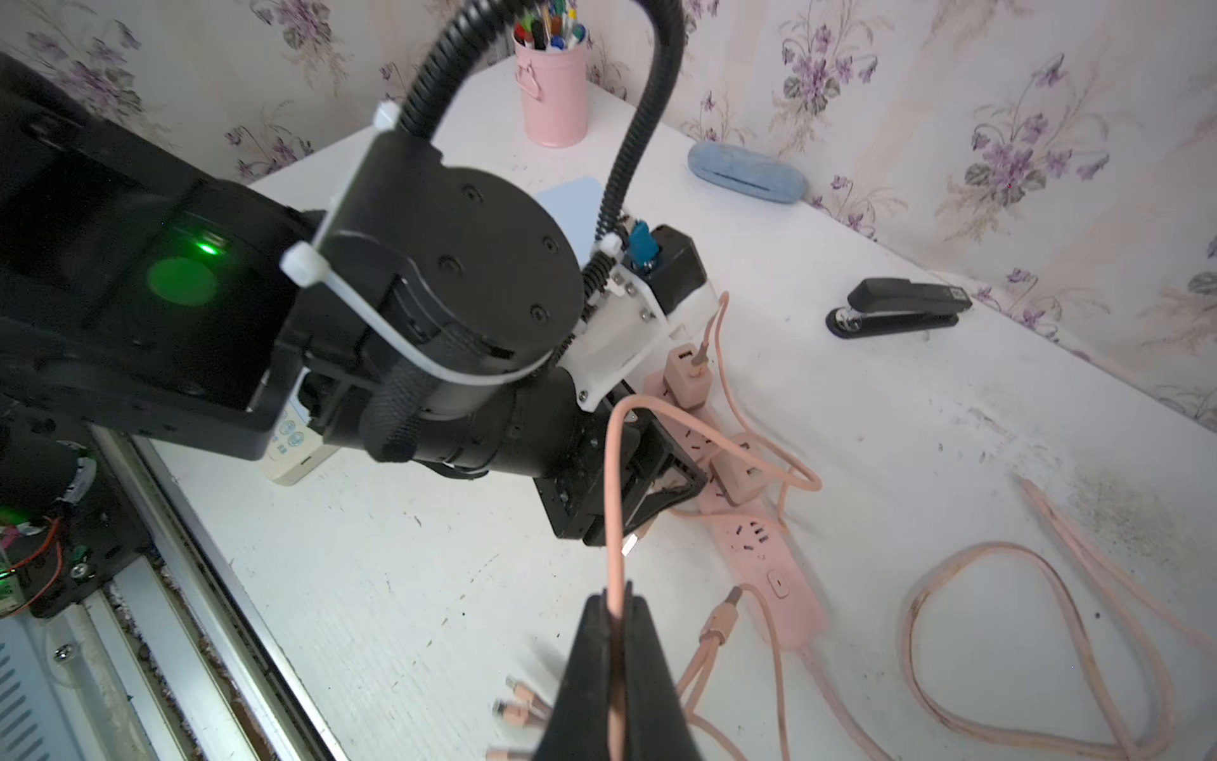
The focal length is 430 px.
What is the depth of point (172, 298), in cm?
12.6
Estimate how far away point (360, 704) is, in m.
0.297
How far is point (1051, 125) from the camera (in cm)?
41.8
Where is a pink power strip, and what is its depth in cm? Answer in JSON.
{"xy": [750, 540], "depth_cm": 33.6}
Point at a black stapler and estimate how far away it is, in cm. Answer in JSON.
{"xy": [894, 305], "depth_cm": 43.5}
